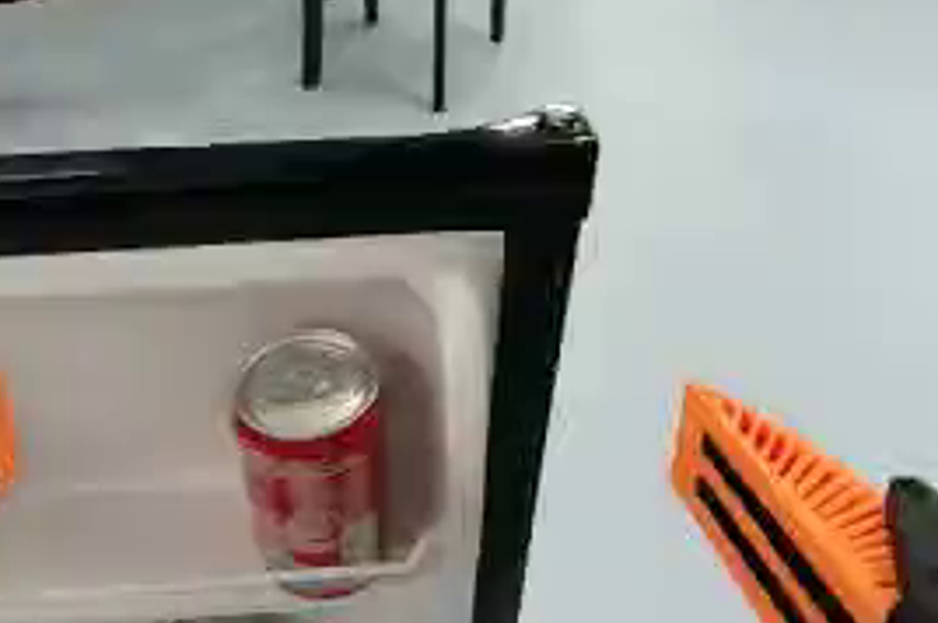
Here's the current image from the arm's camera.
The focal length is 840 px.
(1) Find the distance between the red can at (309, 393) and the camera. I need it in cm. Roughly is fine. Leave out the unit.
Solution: 30
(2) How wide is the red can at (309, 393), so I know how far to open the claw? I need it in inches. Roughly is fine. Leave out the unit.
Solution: 2
